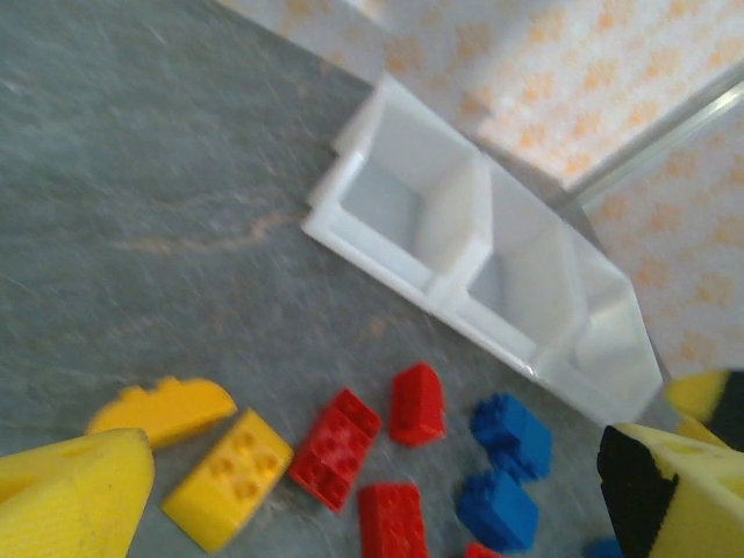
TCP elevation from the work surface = 0.16 m
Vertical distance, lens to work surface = 0.24 m
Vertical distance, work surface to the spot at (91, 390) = 0.00 m
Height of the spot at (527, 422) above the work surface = 0.03 m
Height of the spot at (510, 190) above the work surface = 0.07 m
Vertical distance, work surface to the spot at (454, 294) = 0.04 m
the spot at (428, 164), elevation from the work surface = 0.04 m
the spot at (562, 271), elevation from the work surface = 0.07 m
